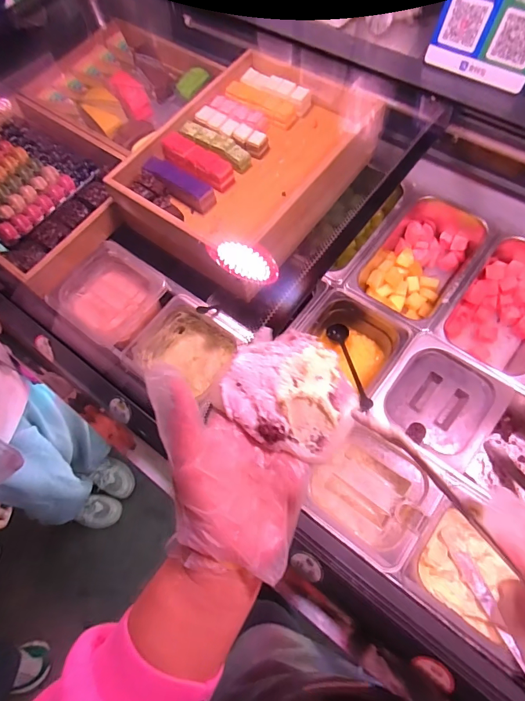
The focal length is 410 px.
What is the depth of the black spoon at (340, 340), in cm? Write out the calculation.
Edge pixels: (333, 324), (371, 408)
True size parallel to the image plane ~ 15.2 cm
Size in the image = sqrt((371 - 333)**2 + (408 - 324)**2) = 92 px
Distance from the camera = focal length * true size / size in the image = 410 * 15.2 / 92 = 67.7 cm
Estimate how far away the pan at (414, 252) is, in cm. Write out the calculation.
Edge pixels: (456, 206), (387, 307)
True size parallel to the image plane ~ 22.8 cm
Size in the image = sqrt((456 - 387)**2 + (307 - 206)**2) = 122 px
Distance from the camera = focal length * true size / size in the image = 410 * 22.8 / 122 = 76.6 cm
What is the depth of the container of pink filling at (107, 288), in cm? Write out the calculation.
Edge pixels: (141, 260), (80, 330)
True size parallel to the image plane ~ 17.4 cm
Size in the image = sqrt((141 - 80)**2 + (330 - 260)**2) = 93 px
Distance from the camera = focal length * true size / size in the image = 410 * 17.4 / 93 = 76.7 cm
